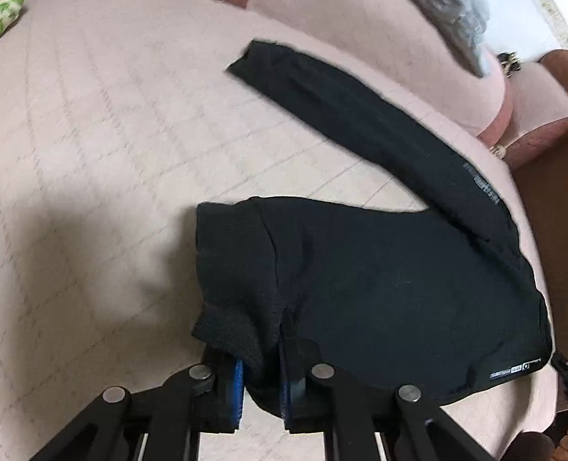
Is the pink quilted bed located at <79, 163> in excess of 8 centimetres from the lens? yep
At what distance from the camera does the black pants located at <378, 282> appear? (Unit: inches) 8.5 inches
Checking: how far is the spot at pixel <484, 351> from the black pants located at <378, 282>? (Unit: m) 0.188 metres
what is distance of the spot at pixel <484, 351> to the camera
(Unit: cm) 24.5 centimetres
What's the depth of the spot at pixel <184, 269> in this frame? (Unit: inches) 6.3 inches
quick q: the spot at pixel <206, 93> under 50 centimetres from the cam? yep
